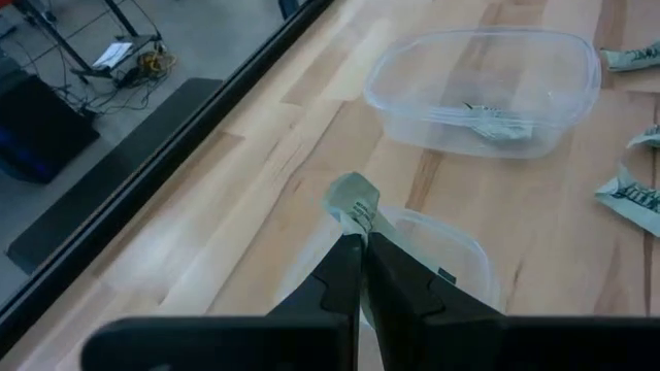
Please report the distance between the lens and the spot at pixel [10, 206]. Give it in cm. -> approximately 200.4 centimetres
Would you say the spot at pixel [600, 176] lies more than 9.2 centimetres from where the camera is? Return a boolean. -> true
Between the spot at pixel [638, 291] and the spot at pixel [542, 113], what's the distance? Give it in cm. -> approximately 12.9 centimetres
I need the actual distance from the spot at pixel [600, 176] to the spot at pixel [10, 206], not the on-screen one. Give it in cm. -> approximately 278.3 centimetres
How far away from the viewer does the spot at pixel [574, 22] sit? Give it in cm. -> approximately 30.0 centimetres
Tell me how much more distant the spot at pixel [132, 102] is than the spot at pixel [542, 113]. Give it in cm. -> approximately 215.3 centimetres
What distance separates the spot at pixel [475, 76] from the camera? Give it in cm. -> approximately 29.1 centimetres
